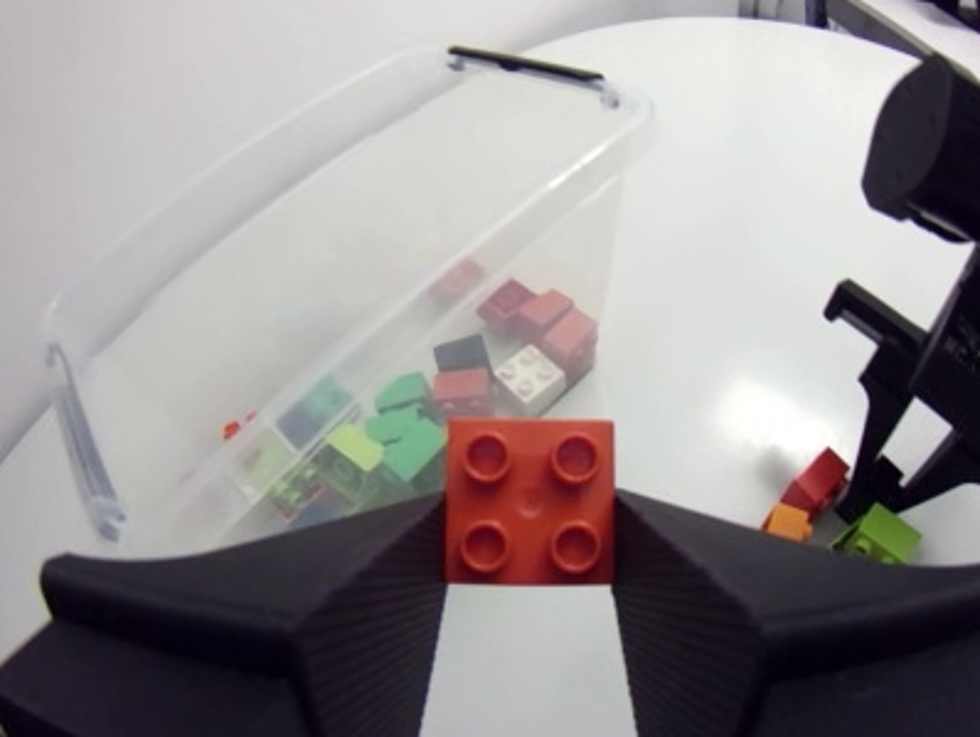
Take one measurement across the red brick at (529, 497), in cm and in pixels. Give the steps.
Actual size ≈ 2.9 cm
Edges: (529, 420), (529, 585)
Size in pixels = 585 - 420 = 165 px
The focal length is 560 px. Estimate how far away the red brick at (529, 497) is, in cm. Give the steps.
Distance from the camera = focal length · actual size / size in pixels = 560 · 2.9 / 165 = 9.8 cm
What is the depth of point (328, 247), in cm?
33.2
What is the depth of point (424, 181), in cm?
36.6
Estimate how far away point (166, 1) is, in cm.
34.7
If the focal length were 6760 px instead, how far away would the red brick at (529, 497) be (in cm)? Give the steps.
Distance from the camera = focal length · actual size / size in pixels = 6760 · 2.9 / 165 = 118.8 cm
